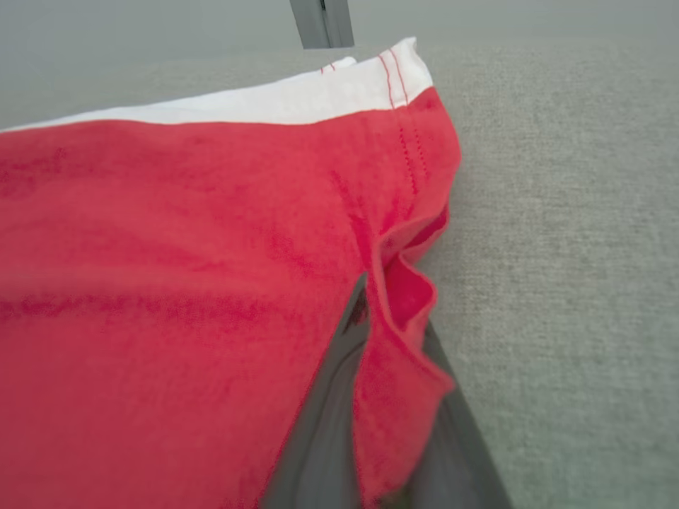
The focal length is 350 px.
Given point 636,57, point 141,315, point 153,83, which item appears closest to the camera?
point 141,315

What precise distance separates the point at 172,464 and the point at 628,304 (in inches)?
4.79

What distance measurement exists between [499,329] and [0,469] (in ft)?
0.441

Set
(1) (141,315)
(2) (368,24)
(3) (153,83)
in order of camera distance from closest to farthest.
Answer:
(1) (141,315)
(3) (153,83)
(2) (368,24)

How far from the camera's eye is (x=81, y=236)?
128mm

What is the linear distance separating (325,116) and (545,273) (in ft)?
0.330

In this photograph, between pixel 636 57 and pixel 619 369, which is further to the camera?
pixel 636 57

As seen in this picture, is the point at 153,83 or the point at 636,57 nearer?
the point at 636,57

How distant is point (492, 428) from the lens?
0.247 ft

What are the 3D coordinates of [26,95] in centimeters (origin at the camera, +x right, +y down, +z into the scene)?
(-21.2, -10.8, 24.4)

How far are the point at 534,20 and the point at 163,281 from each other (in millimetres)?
511

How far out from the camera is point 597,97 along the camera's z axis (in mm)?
135

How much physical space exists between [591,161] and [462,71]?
7.9 centimetres

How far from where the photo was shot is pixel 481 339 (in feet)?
0.283

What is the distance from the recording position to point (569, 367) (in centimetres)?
7.9

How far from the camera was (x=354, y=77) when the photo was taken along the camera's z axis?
0.483 ft

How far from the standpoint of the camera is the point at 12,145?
149 millimetres

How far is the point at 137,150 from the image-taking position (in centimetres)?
14.3

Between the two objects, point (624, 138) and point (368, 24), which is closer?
point (624, 138)

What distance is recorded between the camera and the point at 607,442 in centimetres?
6.9

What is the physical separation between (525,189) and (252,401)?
105mm

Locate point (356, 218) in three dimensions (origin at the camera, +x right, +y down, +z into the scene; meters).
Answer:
(0.006, -0.012, 0.112)

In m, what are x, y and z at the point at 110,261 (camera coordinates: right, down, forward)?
(-0.075, 0.002, 0.120)
